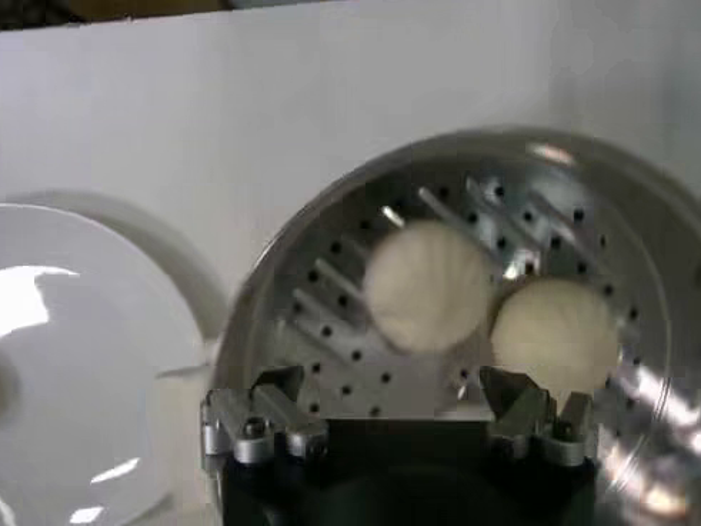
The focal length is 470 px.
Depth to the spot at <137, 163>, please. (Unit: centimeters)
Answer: 42.4
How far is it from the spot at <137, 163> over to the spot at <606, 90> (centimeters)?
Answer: 43.2
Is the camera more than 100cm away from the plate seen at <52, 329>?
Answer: no
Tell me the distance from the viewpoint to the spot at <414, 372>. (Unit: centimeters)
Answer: 30.7
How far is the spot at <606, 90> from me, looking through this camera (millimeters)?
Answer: 421
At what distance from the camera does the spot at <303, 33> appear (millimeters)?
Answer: 410
